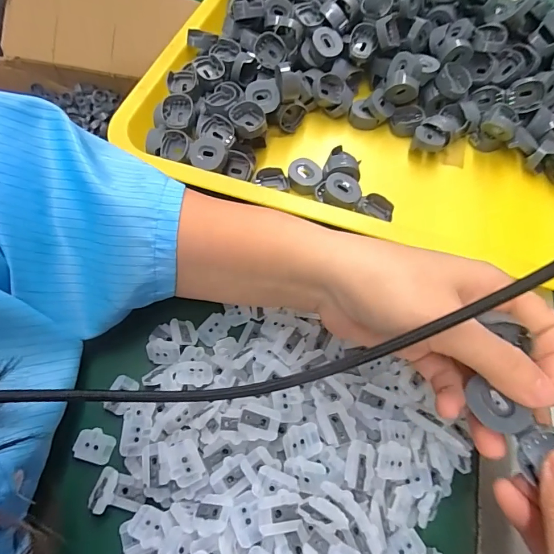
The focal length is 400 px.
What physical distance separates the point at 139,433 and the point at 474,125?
348 millimetres

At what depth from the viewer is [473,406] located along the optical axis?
18.8 cm

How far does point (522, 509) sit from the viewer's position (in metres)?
0.172

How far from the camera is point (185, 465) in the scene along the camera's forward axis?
0.684 ft

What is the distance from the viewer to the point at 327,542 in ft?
0.599

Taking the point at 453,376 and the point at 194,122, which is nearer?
the point at 453,376

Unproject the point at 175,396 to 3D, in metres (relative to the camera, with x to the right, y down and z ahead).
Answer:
(-0.050, 0.059, 0.197)

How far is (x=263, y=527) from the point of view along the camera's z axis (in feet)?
0.587

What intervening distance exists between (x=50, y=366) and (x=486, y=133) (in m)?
0.365

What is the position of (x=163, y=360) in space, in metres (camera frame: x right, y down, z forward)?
(-0.072, 0.053, 0.253)

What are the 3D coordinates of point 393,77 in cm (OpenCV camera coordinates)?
(9.7, -16.7, 33.3)

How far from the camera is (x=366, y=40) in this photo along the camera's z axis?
13.74 inches

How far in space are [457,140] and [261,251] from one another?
0.245 meters

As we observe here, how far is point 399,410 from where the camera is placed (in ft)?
0.746

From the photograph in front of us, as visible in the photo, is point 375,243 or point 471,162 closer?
point 375,243

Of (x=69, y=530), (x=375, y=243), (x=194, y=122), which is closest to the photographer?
(x=375, y=243)

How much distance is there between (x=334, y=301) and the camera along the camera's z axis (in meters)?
0.194

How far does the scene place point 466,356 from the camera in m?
0.168

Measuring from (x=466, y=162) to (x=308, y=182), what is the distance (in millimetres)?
142

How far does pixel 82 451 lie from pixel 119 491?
0.032 m

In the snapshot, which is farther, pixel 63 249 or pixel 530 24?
pixel 530 24

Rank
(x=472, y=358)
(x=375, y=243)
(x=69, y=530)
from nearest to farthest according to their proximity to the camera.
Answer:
(x=472, y=358) → (x=375, y=243) → (x=69, y=530)

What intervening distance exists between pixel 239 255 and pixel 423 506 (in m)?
0.165
